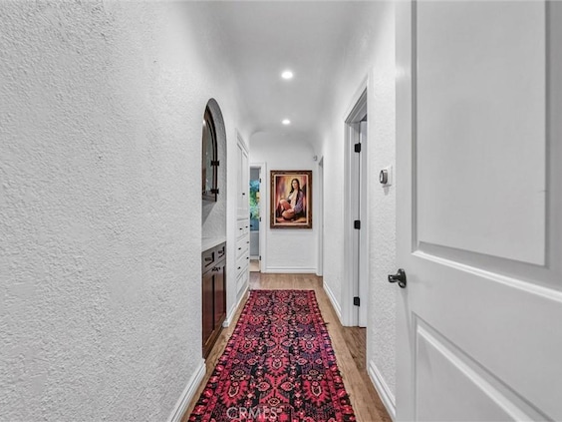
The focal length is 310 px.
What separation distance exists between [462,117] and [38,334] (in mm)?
1033

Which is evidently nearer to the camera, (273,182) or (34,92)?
(34,92)

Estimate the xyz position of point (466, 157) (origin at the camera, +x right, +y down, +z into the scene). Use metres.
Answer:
(0.39, -0.11, 0.64)

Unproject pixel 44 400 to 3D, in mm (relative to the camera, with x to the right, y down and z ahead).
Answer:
(-530, 424, 707)

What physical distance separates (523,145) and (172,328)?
153cm

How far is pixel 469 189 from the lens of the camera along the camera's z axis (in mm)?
635

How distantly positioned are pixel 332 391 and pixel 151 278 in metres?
1.28

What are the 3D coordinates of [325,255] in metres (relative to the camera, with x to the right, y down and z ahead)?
(0.63, 0.64, 4.39)

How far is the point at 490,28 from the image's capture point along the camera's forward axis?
1.87 ft

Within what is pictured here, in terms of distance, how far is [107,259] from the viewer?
0.96 meters

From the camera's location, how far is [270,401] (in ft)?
5.72

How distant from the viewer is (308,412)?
165 cm

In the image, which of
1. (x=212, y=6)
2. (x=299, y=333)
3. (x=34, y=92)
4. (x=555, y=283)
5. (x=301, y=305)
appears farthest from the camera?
(x=301, y=305)

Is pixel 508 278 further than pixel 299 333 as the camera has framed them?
No

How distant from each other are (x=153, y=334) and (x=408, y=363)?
99cm

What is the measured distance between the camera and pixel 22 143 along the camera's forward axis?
0.65m

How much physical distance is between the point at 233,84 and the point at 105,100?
7.34ft

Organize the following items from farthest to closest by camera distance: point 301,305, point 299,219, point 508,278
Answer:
point 299,219 > point 301,305 > point 508,278

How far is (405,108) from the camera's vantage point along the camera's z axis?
0.92 metres

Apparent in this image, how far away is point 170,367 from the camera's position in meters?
1.47

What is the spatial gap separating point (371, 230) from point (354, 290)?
109 cm

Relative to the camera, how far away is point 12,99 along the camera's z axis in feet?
2.05

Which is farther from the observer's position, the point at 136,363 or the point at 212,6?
the point at 212,6
